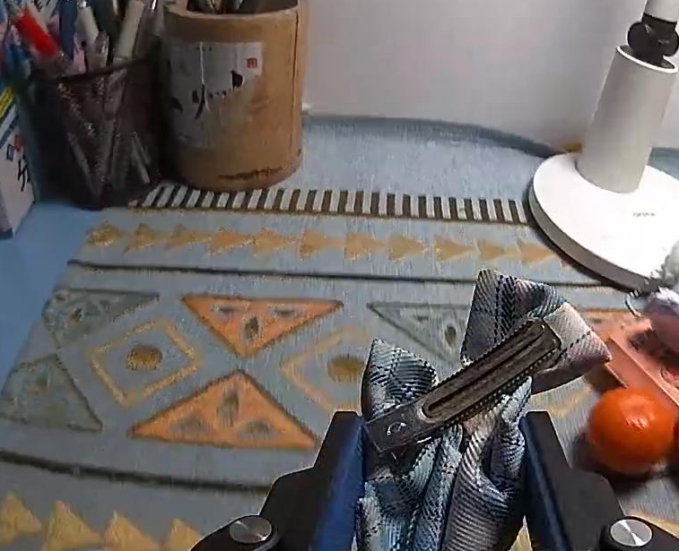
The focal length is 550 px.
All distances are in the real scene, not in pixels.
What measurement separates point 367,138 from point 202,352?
9.18 inches

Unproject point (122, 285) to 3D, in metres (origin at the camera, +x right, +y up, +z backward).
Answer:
(-0.123, -0.005, -0.295)

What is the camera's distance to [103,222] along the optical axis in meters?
0.338

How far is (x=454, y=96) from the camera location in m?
0.411

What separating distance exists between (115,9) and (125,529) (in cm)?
30.8

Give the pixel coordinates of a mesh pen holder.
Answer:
[94,132]

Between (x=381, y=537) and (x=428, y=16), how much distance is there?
364mm

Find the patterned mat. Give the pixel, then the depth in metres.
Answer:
[193, 369], 0.253 metres

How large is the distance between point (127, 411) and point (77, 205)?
18.2cm

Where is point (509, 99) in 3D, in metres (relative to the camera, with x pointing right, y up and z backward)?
(0.132, 0.141, -0.408)

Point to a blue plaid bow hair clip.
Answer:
(444,477)

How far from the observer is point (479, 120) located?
16.65 inches

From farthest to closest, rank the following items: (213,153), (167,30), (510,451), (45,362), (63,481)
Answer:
(213,153)
(167,30)
(45,362)
(63,481)
(510,451)

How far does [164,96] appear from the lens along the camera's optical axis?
1.122 ft

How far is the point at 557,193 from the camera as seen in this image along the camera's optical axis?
35.3 cm

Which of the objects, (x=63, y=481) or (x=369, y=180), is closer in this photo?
(x=63, y=481)

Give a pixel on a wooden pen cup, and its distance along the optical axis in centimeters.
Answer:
[233, 91], 31.8 centimeters

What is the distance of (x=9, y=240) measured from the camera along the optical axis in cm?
32.3

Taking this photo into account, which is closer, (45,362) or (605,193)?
(45,362)

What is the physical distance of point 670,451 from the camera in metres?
0.215

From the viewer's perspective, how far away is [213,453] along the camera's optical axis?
0.719 ft
